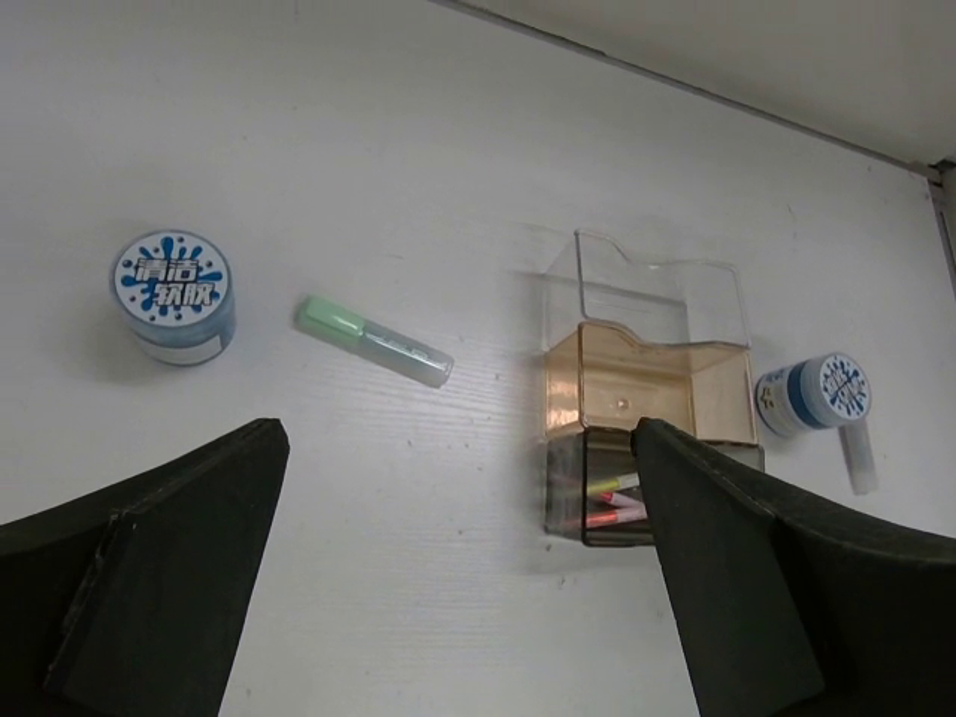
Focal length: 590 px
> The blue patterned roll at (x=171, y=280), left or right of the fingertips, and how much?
17 cm to the left
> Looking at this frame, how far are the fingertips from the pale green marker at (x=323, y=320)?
28 cm
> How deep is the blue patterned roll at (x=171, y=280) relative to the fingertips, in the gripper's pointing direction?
16 cm
